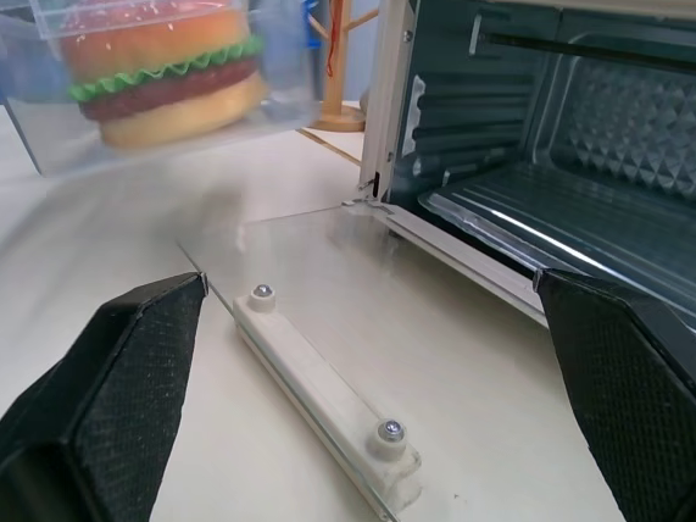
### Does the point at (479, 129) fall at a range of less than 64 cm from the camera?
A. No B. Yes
B

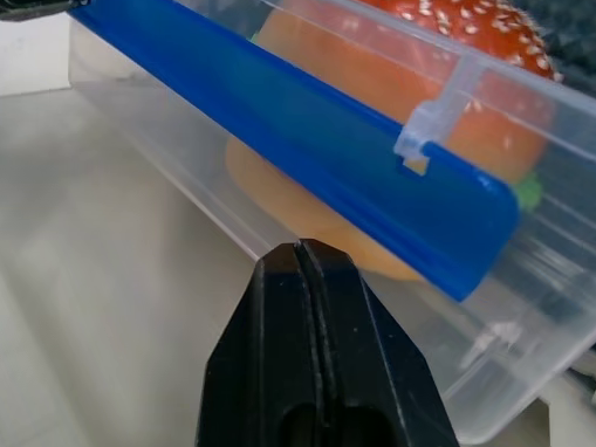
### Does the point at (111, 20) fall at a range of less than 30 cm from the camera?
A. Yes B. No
A

